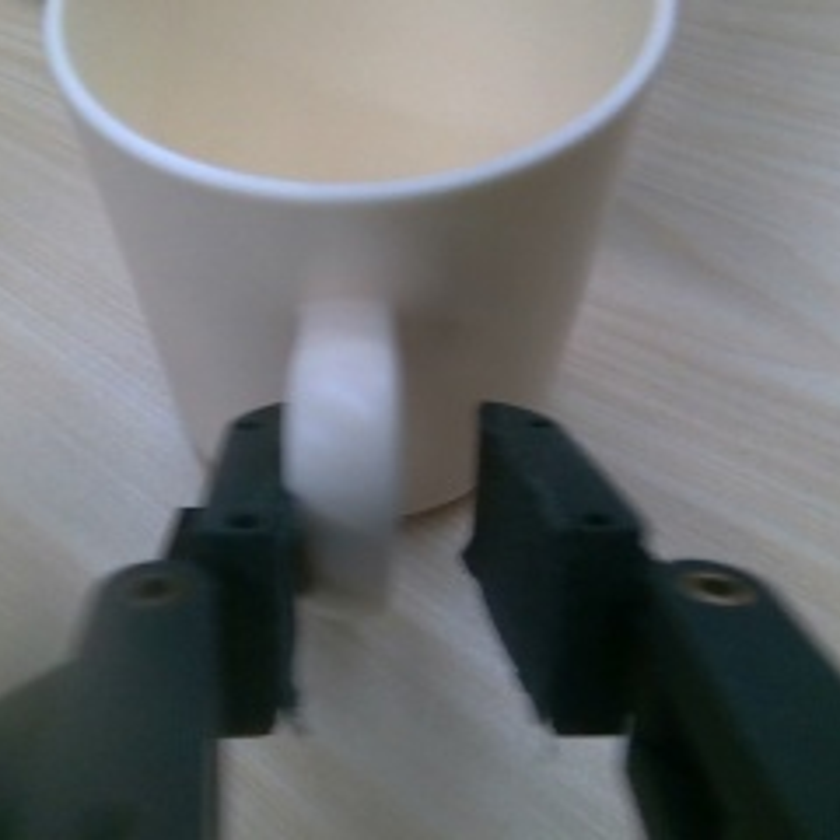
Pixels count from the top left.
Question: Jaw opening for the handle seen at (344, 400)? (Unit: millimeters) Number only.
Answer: 12

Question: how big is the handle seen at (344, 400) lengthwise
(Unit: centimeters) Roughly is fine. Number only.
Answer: 4

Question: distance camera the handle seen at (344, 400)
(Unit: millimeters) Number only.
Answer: 77

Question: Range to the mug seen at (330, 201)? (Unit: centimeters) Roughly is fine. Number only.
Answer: 8

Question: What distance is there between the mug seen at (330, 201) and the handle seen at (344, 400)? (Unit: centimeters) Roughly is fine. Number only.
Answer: 2

